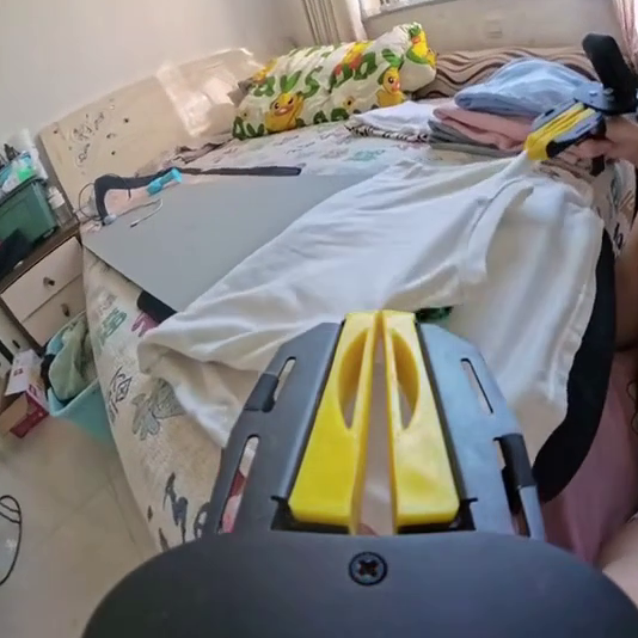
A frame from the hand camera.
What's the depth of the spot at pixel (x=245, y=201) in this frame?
It's 852 mm away.
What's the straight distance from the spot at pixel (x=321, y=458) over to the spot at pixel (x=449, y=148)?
roughly 887 mm
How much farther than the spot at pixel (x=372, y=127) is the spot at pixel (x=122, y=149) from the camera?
The spot at pixel (x=122, y=149) is farther by 999 mm.
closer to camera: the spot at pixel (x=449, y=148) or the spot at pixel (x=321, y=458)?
That would be the spot at pixel (x=321, y=458).
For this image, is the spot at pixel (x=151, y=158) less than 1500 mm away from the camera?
no
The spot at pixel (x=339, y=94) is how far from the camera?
Estimated at 1494 mm.
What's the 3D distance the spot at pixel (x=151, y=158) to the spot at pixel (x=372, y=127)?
Around 1885 mm.
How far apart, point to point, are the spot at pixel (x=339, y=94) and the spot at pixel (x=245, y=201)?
That's roughly 1092 mm.
